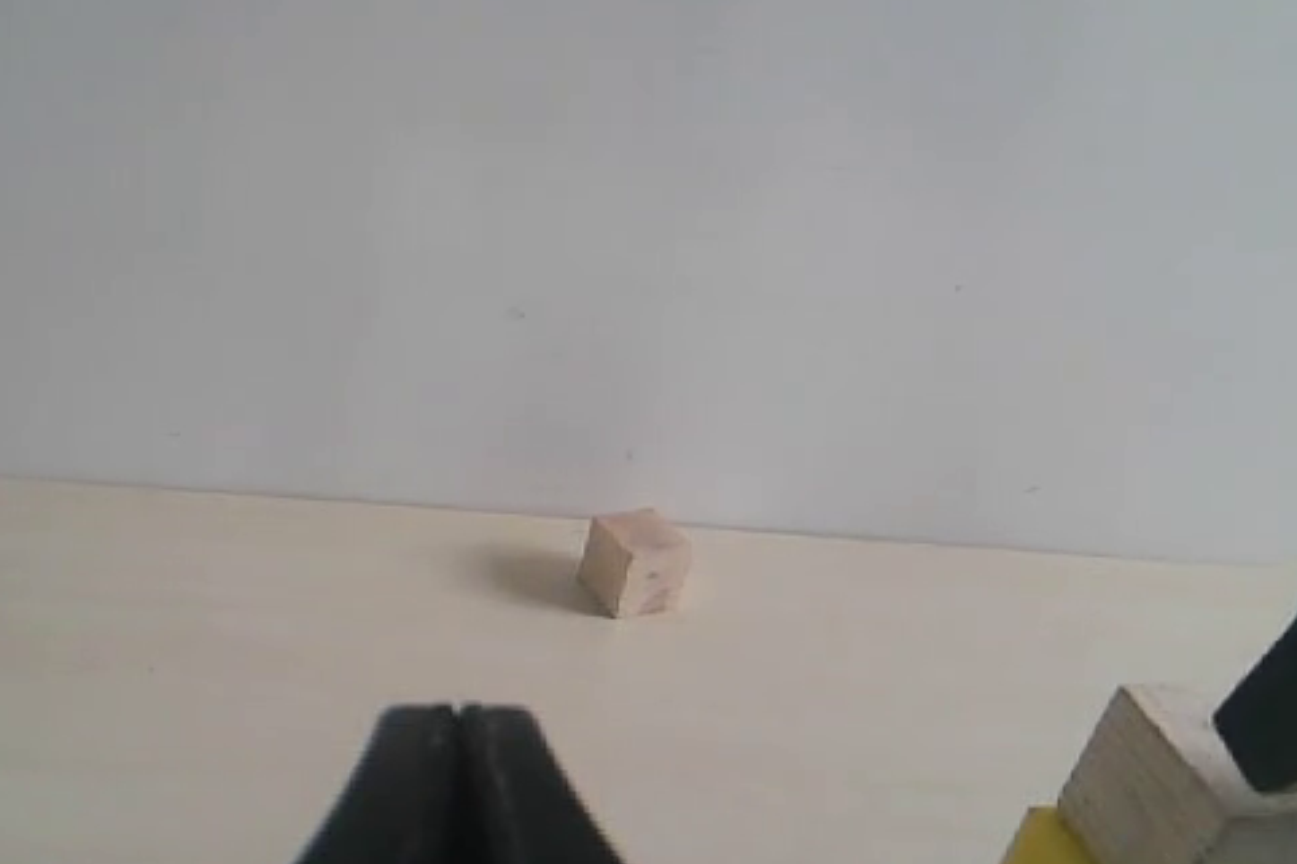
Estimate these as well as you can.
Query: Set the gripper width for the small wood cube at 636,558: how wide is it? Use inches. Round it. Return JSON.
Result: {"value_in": 2}
